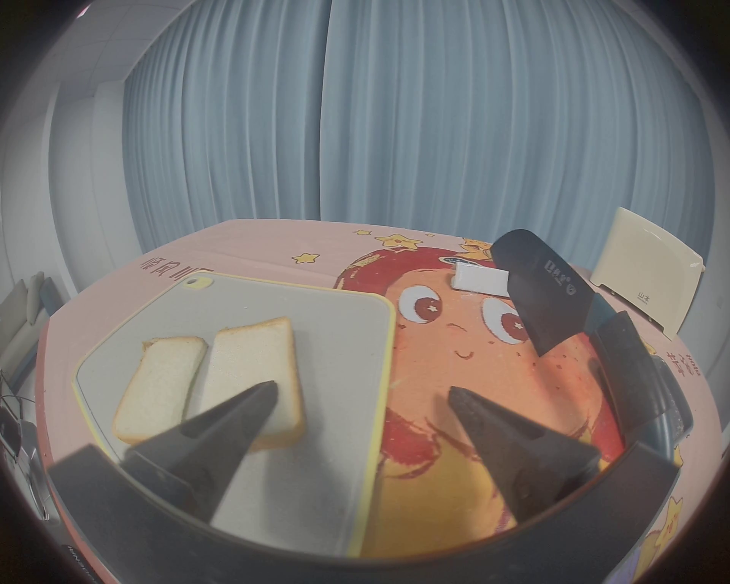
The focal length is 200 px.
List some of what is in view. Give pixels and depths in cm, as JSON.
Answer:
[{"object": "cutting board", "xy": [334, 326], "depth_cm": 14.2}, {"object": "cut bread halves", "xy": [250, 356], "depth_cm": 10.2}]

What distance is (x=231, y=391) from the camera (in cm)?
8.3

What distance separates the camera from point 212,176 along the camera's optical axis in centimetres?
99.2

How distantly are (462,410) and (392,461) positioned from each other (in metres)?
0.04

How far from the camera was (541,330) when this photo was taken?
0.12 meters

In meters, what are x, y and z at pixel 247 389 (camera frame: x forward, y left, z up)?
(0.081, 0.057, -0.047)

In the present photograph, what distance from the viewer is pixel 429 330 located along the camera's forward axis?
0.474 ft

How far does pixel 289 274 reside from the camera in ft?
0.70

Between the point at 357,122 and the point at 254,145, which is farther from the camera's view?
the point at 254,145

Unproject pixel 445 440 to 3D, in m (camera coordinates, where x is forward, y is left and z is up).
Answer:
(0.077, -0.038, -0.071)

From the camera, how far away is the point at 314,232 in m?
0.36

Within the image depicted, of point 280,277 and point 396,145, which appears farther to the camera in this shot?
point 396,145

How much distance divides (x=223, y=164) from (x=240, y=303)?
1.38 metres

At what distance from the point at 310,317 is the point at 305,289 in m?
0.05

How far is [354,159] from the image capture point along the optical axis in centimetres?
77.9

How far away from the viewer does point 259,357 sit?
0.335ft

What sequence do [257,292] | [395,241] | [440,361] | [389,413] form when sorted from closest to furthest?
[389,413] < [440,361] < [257,292] < [395,241]

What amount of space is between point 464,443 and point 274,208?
1.20 meters
